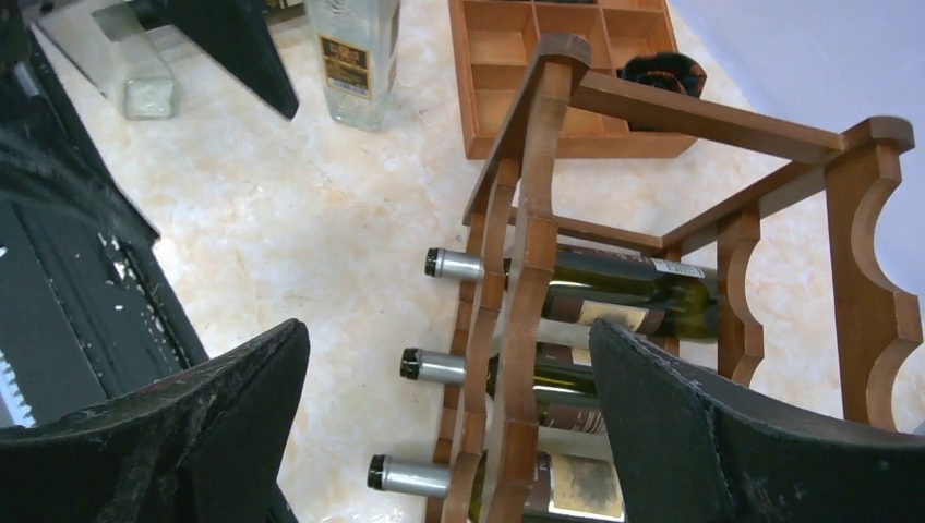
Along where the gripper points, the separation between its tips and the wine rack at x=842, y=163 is 16.1 centimeters.
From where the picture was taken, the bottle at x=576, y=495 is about 37.1 centimeters away.
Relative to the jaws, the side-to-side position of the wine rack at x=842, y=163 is 24.8 centimeters right.
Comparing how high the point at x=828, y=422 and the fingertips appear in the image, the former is lower.
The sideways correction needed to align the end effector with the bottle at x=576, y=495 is 9.4 centimeters right.
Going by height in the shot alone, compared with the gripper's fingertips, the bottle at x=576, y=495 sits lower.
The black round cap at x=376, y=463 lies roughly 29.9 centimeters from the fingertips.
